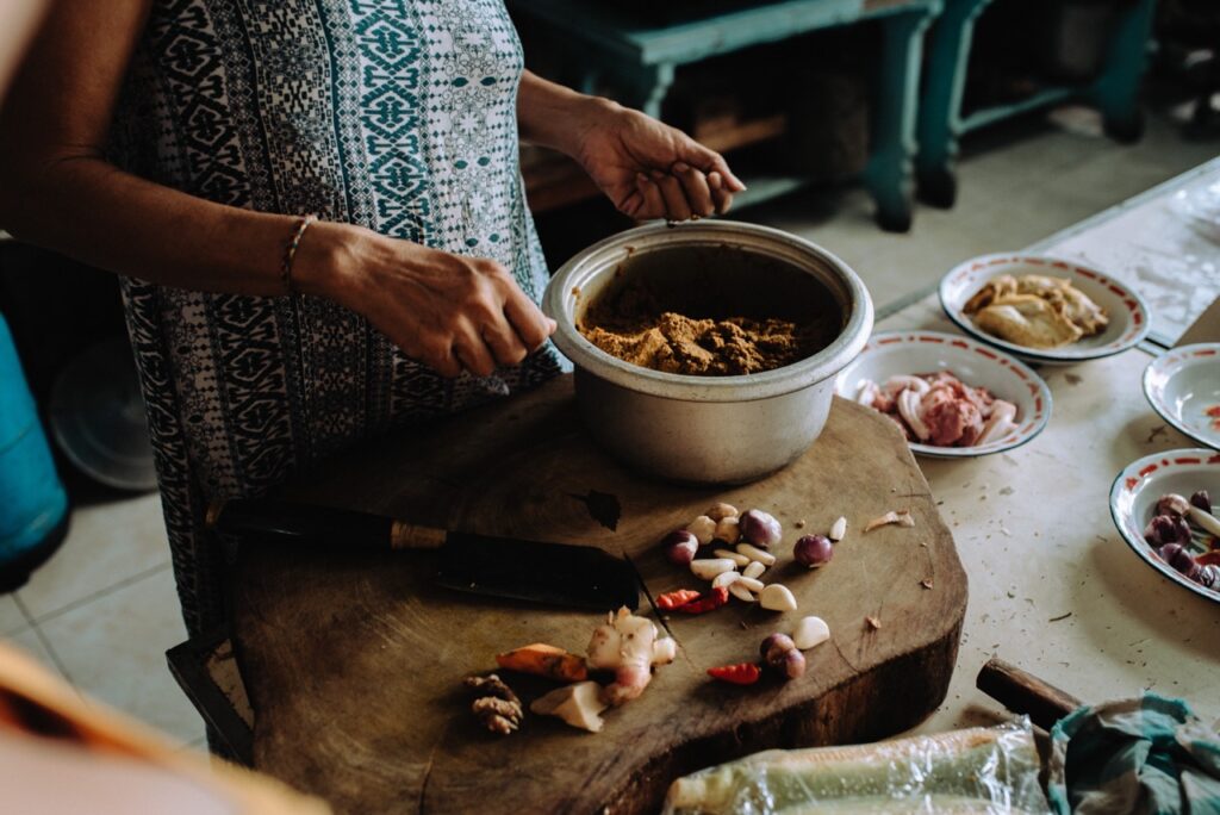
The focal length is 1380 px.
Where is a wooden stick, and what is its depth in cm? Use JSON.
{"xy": [1025, 694], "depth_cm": 97.5}
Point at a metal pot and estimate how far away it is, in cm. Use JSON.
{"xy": [709, 404], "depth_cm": 99.8}
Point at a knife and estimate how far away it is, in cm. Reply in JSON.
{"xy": [452, 549], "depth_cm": 99.6}
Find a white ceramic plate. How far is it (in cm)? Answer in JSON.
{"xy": [966, 369], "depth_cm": 131.7}
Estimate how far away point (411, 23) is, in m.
1.027
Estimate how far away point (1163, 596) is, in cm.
108.3
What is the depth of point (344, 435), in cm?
113.9
